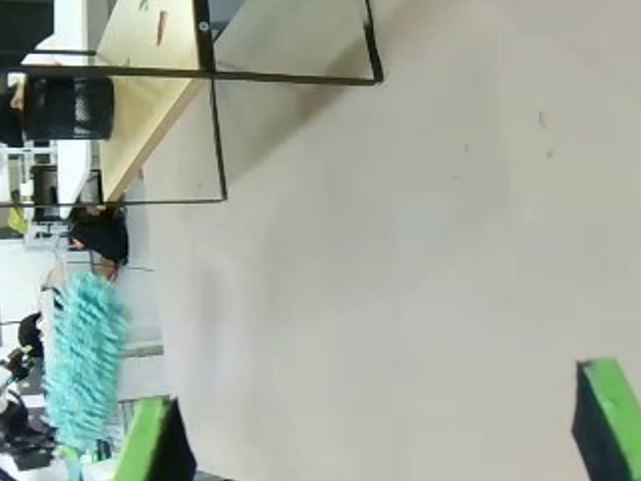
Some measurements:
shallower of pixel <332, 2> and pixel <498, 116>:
pixel <498, 116>
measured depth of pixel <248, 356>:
91.1 cm
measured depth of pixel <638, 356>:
38.2 cm
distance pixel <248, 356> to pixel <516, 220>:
51.7 cm
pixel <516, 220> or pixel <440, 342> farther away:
pixel <440, 342>
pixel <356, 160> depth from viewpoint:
63.7 cm
